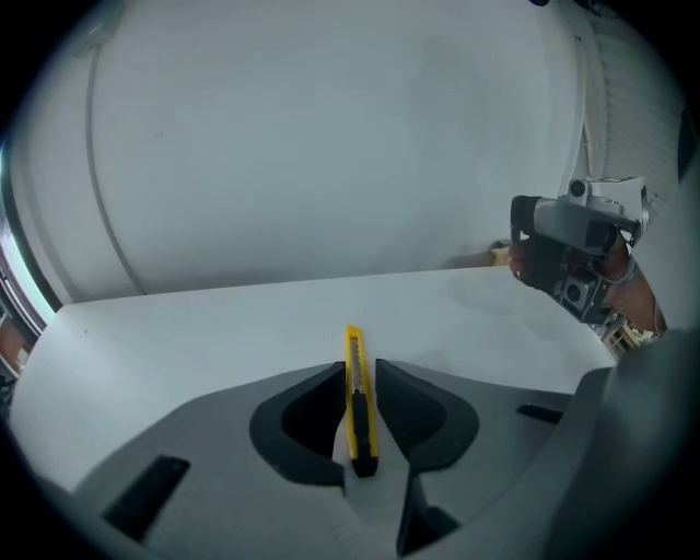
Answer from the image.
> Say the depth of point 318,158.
0.235 m
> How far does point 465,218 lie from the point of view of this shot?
0.414 m
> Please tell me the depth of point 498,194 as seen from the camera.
0.401 m
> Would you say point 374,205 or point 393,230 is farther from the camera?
point 393,230
